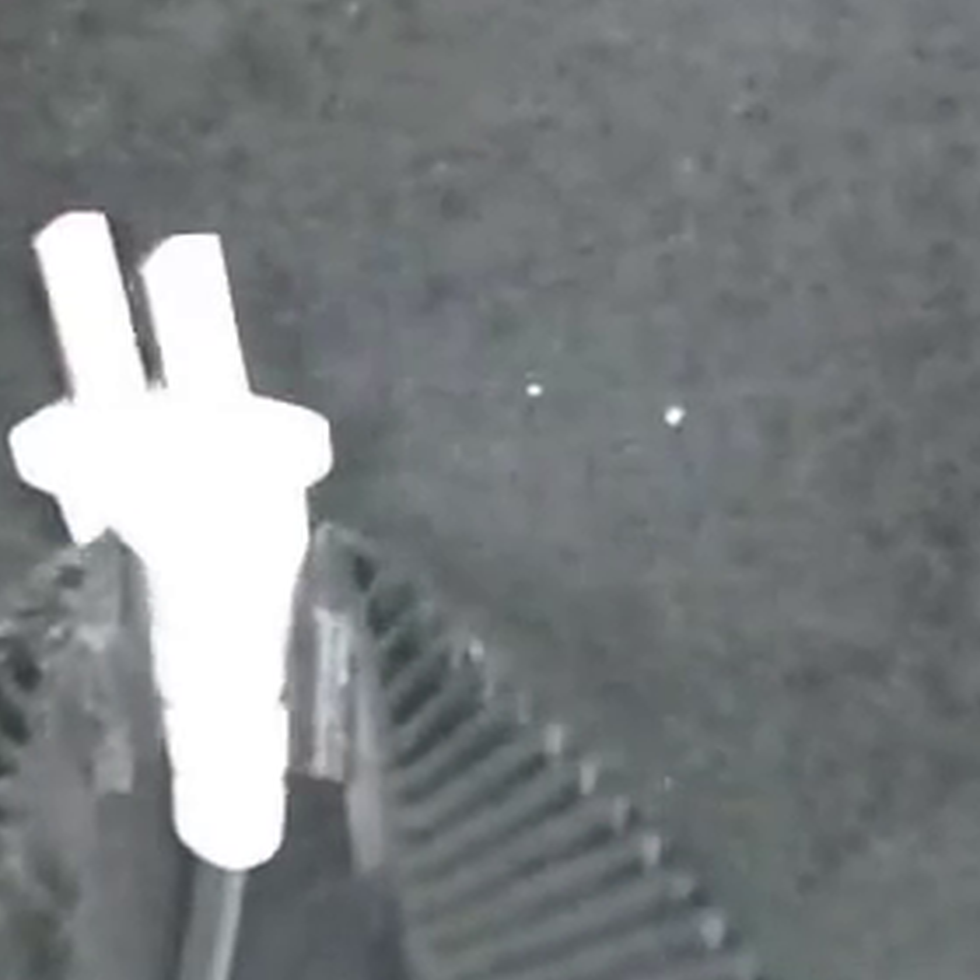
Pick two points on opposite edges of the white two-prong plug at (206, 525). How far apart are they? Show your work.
Physical size ≈ 4.2 cm
Edges: (70, 214), (286, 707)
Apparent size = √((286 - 70)² + (707 - 214)²) = 538 px
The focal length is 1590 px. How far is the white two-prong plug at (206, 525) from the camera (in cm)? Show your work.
Distance = focal length × physical size / apparent size = 1590 × 4.2 / 538 = 12.4 cm
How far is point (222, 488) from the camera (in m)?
0.118
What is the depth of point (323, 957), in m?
0.137
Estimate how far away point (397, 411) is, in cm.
12.8
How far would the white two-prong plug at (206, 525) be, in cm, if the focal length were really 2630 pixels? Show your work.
Distance = focal length × physical size / apparent size = 2630 × 4.2 / 538 = 20.5 cm
